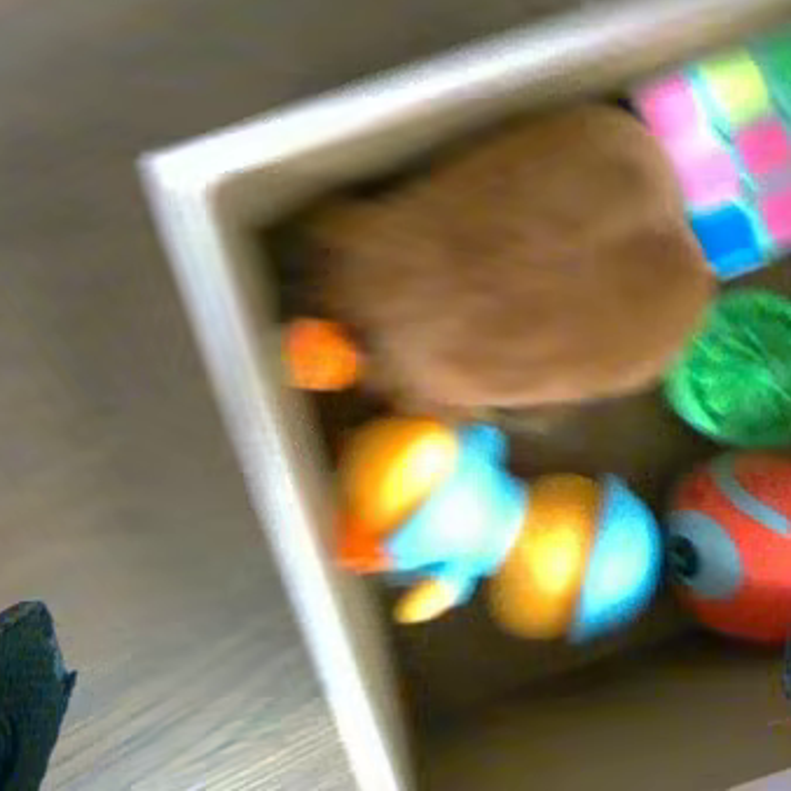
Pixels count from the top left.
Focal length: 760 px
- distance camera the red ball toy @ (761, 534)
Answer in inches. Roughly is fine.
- I'd say 9 in.
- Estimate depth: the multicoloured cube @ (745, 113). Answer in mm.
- Close to 216 mm.
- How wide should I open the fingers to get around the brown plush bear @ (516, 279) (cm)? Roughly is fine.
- My estimate is 9 cm.
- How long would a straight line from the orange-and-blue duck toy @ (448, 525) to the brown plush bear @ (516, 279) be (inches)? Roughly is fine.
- Roughly 3 in.
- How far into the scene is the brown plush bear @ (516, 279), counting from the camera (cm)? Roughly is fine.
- 19 cm from the camera.
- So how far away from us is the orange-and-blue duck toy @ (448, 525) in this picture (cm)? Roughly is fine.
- 22 cm or so.
